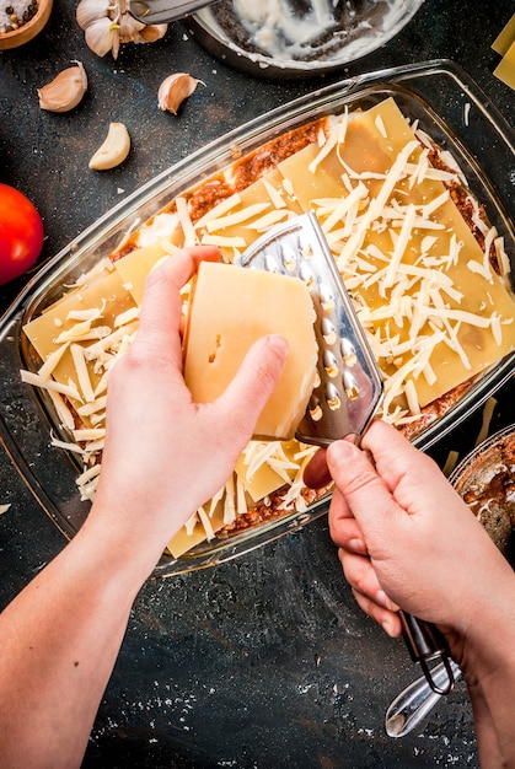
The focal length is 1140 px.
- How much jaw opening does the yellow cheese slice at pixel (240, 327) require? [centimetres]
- Roughly 6.5 cm.
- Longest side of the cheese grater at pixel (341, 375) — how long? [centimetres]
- 23.7 cm.
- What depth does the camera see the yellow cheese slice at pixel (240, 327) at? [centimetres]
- The camera is 52.3 cm from the yellow cheese slice at pixel (240, 327).
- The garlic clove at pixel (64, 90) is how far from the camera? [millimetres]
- It's 622 mm away.
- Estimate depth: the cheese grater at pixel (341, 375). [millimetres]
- Roughly 541 mm from the viewpoint.
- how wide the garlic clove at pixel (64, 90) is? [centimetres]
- I'd estimate 1.9 cm.
